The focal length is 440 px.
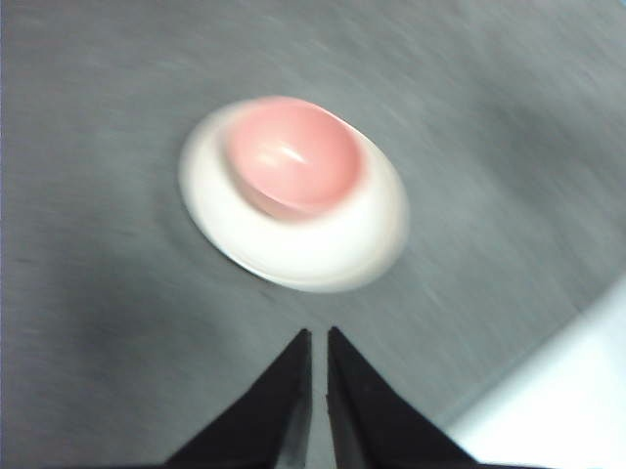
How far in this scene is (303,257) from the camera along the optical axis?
0.394 m

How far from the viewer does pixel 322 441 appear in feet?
1.070

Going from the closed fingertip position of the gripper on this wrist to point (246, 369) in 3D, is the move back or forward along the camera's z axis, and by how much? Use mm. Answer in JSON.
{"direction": "forward", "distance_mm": 214}

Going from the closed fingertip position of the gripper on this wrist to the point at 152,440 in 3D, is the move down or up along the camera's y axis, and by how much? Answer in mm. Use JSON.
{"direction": "down", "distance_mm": 108}

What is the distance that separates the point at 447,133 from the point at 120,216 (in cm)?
37.1

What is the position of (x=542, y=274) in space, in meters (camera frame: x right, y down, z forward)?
(0.229, 0.041, 0.461)

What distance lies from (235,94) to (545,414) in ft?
1.402

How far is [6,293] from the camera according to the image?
0.320m

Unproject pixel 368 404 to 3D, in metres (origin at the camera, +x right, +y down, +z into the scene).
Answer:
(0.009, 0.031, 0.082)

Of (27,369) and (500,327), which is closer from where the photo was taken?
(27,369)

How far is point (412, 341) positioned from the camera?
0.385m

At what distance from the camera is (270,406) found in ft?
0.270

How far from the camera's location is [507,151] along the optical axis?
54.3 centimetres

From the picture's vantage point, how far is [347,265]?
399 millimetres

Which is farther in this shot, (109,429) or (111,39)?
(111,39)

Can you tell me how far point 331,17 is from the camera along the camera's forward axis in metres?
0.585

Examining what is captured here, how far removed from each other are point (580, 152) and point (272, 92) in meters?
0.405

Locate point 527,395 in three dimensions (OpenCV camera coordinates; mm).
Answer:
(181, 140, 390)

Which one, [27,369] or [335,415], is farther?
[27,369]

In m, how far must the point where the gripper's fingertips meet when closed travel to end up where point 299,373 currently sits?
0.029

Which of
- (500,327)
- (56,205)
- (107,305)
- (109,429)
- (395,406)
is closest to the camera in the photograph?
(395,406)

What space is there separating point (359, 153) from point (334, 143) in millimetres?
32

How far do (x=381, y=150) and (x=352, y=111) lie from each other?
0.199 ft

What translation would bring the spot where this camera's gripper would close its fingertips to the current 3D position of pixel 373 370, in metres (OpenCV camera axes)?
(0.010, -0.001, -0.029)

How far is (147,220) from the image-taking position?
376 millimetres

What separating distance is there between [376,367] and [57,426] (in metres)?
0.230

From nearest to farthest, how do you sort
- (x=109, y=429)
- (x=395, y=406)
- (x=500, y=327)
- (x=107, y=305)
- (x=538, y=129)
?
(x=395, y=406), (x=109, y=429), (x=107, y=305), (x=500, y=327), (x=538, y=129)
